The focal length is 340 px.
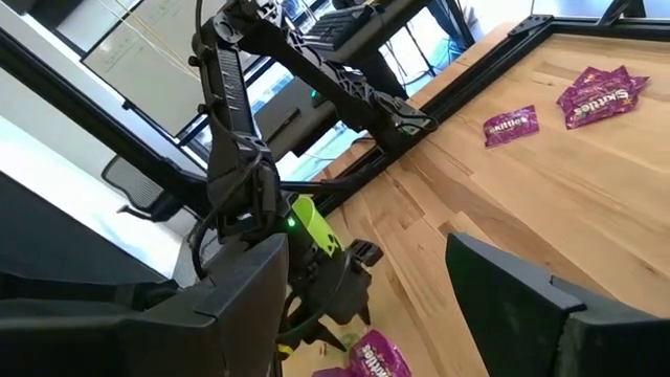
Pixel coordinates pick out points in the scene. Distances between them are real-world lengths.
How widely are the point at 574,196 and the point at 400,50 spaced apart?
2.72 m

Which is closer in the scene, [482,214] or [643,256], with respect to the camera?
[643,256]

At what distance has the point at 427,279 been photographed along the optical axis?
457 mm

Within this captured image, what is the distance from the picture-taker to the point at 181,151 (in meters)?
3.14

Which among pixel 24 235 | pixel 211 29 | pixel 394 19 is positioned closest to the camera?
pixel 211 29

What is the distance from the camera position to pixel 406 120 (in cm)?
69.7

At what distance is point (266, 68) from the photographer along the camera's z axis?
302.3 cm

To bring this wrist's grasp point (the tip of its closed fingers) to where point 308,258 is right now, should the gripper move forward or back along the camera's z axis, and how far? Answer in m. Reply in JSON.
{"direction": "forward", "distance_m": 0.278}

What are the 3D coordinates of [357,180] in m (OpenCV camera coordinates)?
(0.033, -0.017, 0.701)

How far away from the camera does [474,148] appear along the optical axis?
1.873ft

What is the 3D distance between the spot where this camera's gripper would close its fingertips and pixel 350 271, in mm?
277

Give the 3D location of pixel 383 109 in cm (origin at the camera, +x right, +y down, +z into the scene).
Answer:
(8.0, -14.9, 64.0)

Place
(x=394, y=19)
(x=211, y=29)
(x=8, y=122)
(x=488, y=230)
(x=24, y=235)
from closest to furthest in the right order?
(x=211, y=29) < (x=488, y=230) < (x=394, y=19) < (x=24, y=235) < (x=8, y=122)

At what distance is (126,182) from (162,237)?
58.8 cm

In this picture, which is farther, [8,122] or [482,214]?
[8,122]

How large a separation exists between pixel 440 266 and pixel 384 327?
0.11 metres

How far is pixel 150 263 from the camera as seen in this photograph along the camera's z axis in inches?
108.68

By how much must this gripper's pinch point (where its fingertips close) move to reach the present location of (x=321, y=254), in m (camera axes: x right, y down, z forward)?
(-0.034, 0.060, 0.291)

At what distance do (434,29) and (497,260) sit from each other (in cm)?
324.7

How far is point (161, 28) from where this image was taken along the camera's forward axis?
2729 millimetres

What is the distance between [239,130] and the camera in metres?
0.37

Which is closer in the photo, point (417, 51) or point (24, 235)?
point (24, 235)

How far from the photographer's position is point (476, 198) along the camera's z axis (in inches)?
19.53

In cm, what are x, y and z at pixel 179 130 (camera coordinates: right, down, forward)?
(-147.8, -53.2, 308.0)

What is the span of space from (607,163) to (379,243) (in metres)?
0.33

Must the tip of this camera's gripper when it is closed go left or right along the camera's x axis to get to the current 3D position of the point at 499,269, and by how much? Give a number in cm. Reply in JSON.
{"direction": "right", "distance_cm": 2.6}

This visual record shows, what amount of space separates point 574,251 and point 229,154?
38.3cm
